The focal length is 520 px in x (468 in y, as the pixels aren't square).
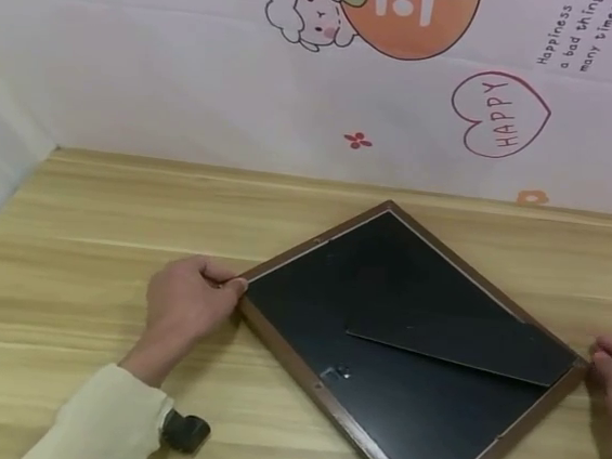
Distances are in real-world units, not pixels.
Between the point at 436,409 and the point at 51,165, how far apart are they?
583 mm

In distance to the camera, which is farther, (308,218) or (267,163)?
(267,163)

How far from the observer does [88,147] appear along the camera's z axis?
2.472 feet

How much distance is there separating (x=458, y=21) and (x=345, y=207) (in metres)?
0.281

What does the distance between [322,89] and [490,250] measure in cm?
28.4

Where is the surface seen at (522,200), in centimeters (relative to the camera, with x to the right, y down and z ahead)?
(29.5, -4.6, 66.9)

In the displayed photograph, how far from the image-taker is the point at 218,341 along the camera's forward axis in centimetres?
54.9

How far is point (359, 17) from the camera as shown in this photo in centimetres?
48.4

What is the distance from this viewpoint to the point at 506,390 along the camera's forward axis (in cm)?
48.0

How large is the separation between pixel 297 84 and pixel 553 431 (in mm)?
484

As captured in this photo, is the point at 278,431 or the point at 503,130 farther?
the point at 503,130

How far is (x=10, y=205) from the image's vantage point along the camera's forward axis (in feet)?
2.250

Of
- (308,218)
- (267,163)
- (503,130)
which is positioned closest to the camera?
(503,130)

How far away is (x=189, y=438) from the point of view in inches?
18.42

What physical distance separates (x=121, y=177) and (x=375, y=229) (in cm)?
33.5

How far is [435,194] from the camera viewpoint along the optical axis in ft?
2.218

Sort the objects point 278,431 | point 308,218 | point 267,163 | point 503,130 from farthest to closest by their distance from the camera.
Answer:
1. point 267,163
2. point 308,218
3. point 503,130
4. point 278,431

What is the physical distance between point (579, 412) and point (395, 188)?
376 millimetres

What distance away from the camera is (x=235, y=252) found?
0.597 m

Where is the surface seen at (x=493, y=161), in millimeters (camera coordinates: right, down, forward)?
(231, -95, 614)

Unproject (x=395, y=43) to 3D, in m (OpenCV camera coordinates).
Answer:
(0.086, -0.200, 0.496)

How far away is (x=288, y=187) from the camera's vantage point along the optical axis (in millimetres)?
694

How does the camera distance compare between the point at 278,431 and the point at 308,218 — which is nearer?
the point at 278,431
